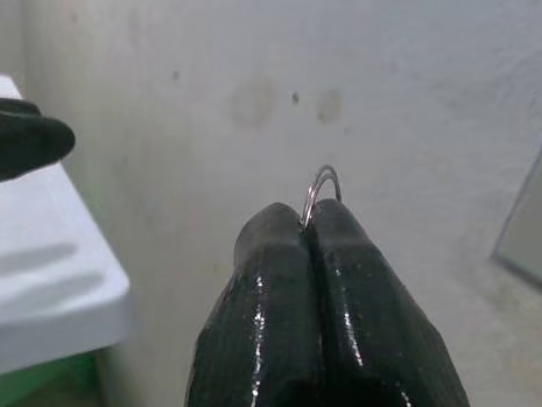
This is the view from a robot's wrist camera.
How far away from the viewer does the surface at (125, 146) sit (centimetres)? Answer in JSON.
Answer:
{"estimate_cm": 74.4}
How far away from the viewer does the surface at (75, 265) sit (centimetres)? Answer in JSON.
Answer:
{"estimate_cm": 37.3}
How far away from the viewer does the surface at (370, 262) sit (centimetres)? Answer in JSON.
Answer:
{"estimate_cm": 7.2}
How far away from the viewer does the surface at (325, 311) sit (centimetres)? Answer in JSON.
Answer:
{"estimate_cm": 6.6}
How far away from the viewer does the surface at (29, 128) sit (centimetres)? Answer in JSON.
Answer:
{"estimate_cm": 18.4}
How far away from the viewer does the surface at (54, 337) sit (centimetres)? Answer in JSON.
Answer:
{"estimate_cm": 33.1}
